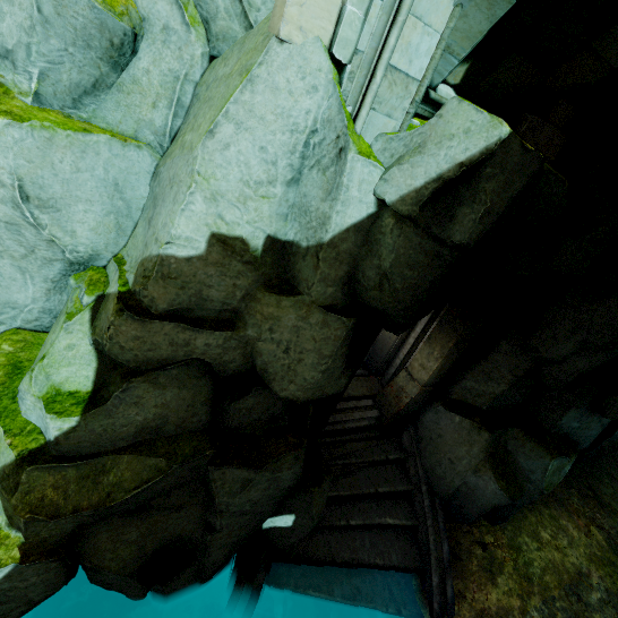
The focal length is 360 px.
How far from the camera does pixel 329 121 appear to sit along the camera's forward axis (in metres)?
3.58

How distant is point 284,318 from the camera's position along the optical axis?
4366 millimetres

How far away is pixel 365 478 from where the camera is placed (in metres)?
8.21

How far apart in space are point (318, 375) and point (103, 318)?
259 centimetres

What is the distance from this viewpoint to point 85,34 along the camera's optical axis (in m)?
3.69

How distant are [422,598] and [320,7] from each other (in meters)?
9.80

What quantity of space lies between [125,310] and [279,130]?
244 cm

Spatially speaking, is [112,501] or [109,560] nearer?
[112,501]

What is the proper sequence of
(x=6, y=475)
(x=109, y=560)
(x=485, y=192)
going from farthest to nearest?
(x=109, y=560), (x=6, y=475), (x=485, y=192)

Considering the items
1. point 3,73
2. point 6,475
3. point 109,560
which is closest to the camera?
point 3,73

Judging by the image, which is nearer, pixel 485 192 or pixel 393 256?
pixel 485 192

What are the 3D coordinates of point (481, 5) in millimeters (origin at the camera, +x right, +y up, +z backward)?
(1587, 2787, -3193)

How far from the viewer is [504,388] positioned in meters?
7.81

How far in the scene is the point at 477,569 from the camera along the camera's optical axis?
770cm

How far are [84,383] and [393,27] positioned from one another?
16.0 ft

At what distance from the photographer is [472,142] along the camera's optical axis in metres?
3.08

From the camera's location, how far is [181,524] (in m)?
5.23

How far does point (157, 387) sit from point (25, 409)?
1.46 metres

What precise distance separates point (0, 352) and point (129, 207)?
2.40 m

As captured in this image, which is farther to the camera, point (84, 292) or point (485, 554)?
point (485, 554)

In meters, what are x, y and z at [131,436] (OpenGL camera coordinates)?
(-2.09, -1.51, -4.45)

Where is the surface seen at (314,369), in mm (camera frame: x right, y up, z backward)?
(80, -780, -4714)

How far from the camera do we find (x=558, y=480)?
25.6ft
